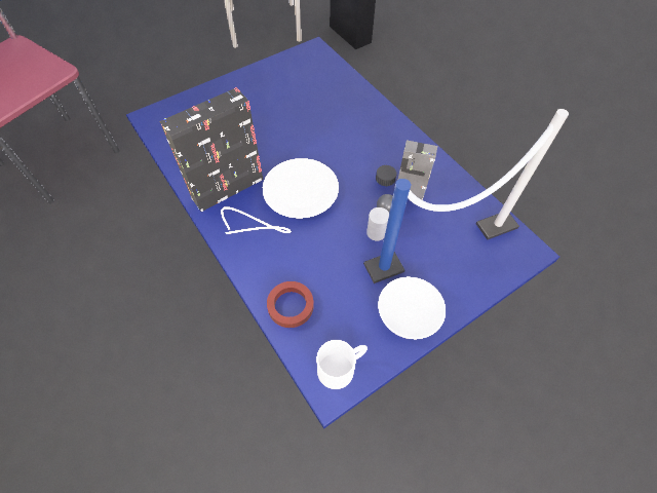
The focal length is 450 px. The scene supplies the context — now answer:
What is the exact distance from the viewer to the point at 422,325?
41.12 inches

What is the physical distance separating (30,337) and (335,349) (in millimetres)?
1356

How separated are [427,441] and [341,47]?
2.16 metres

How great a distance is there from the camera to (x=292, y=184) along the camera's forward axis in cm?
126.3

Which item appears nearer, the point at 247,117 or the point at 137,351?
the point at 247,117

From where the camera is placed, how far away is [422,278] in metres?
1.11

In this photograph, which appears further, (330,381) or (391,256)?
(391,256)

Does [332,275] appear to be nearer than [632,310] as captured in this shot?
Yes

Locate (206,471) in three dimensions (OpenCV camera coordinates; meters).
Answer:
(-0.398, 0.737, 1.461)

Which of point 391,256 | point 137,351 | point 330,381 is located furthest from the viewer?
point 137,351

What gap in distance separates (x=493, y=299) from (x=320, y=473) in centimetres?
83.7

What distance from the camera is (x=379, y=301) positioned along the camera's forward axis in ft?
3.40

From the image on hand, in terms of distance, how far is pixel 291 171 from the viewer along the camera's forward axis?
1282mm

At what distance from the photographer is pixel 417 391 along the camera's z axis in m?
1.60

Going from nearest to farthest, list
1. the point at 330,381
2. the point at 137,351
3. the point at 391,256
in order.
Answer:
the point at 330,381
the point at 391,256
the point at 137,351

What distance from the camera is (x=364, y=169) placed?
129.8cm

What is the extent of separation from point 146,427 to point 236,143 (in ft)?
3.45

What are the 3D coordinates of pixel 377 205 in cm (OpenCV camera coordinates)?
(13.0, -10.8, 119.1)

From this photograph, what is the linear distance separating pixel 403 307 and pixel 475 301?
17.7cm

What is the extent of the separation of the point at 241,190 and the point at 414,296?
0.56 metres

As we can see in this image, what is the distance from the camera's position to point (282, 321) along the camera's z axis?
40.37 inches

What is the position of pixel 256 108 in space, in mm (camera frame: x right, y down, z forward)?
(-232, -442, 1430)

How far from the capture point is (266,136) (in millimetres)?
1366
